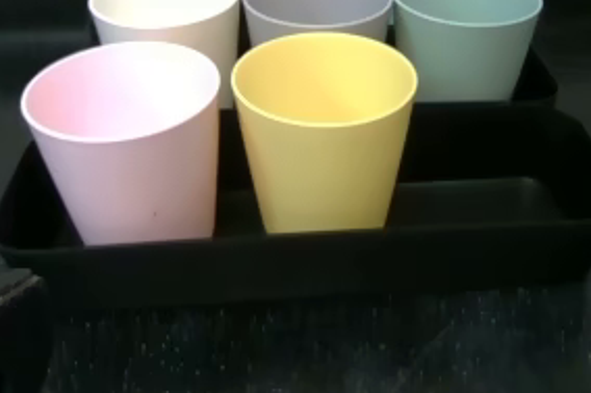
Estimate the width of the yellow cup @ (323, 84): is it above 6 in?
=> nope
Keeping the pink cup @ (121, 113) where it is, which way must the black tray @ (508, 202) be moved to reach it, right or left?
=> left
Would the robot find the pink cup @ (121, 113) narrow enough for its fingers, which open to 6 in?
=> yep
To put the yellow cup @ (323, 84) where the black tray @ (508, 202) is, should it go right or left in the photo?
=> right
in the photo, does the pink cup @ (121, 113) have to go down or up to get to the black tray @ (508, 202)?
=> down
